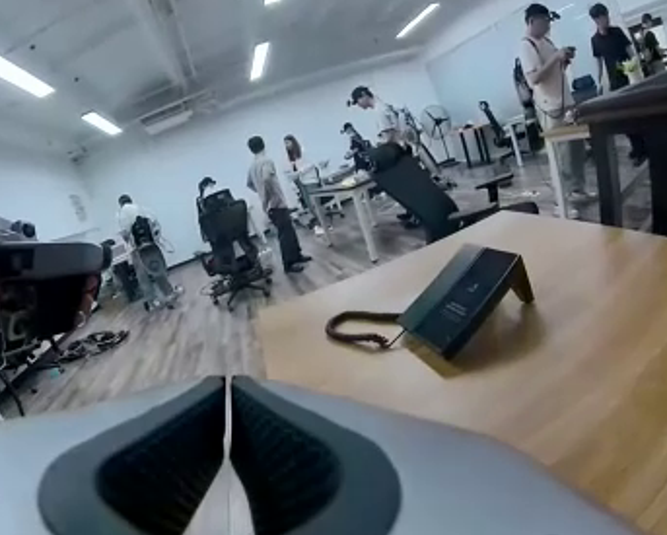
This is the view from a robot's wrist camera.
Ranking the telephone at (467, 296) and point (261, 26) by depth, the farther comes out as point (261, 26).
Ranking point (123, 80) and point (2, 176) by depth, the farther comes out as point (123, 80).
Ranking point (10, 88) and point (185, 146) by depth, the farther comes out as point (185, 146).
The estimated depth of point (150, 55) from the camera is 2.83 m.
Point (232, 271) sits 2.72 m from the camera.
The estimated distance from point (232, 271) to the telephone at (467, 296) is 2.54 m.
